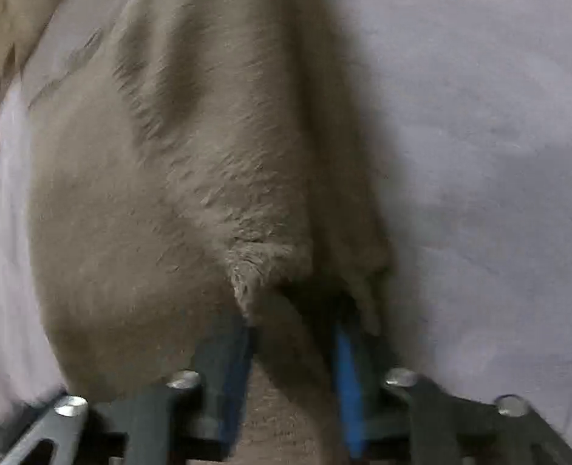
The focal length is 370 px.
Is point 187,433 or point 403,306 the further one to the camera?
point 403,306

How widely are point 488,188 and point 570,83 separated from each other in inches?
1.40

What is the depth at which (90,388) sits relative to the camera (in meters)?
0.154

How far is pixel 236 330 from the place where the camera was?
98 millimetres

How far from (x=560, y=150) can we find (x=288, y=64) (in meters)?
0.087

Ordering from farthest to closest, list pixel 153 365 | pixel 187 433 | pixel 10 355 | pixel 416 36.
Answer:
1. pixel 10 355
2. pixel 153 365
3. pixel 416 36
4. pixel 187 433

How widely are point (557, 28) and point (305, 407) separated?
0.423ft

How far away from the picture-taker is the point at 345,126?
0.346 feet

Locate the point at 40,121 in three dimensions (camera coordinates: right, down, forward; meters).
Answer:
(-0.172, -0.075, 0.212)

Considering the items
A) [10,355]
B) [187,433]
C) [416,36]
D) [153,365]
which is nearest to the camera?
[187,433]

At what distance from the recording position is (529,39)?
0.235 feet

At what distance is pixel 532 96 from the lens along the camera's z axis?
2.87 inches

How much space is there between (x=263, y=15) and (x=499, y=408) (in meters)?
0.136

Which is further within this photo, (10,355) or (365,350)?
(10,355)

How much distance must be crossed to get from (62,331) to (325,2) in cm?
18.8

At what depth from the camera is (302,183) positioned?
0.108 metres

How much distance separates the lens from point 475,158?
83mm

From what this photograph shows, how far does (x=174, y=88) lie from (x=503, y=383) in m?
0.142

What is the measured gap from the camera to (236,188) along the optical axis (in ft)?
0.354

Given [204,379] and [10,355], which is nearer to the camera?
[204,379]

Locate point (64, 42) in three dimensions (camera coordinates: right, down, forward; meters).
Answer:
(-0.204, -0.170, 0.266)

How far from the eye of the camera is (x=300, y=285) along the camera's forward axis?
10.4 cm

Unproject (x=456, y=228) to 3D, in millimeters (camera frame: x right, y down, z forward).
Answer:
(42, -1, 86)
